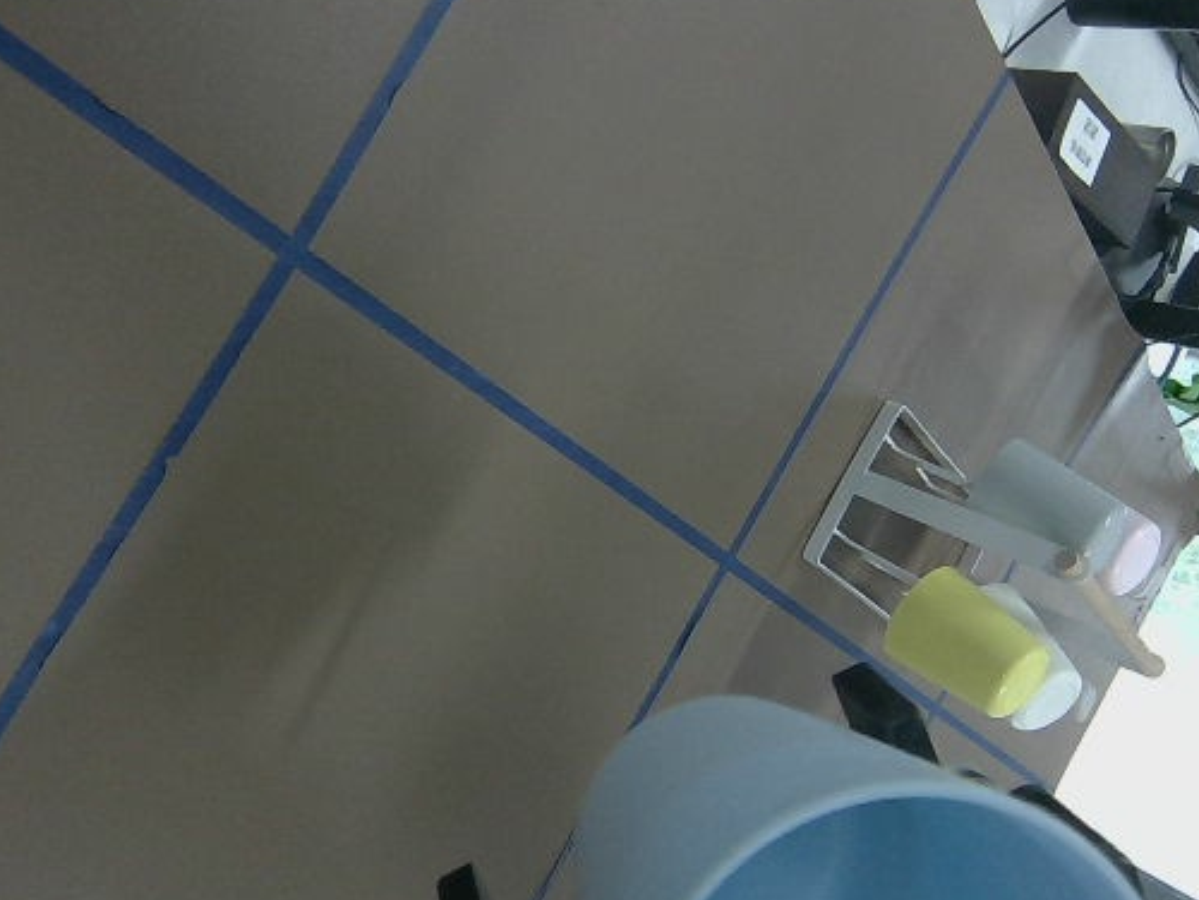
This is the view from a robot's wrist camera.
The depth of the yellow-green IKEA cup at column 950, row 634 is 721 mm.
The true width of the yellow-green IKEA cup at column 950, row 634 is 64 mm.
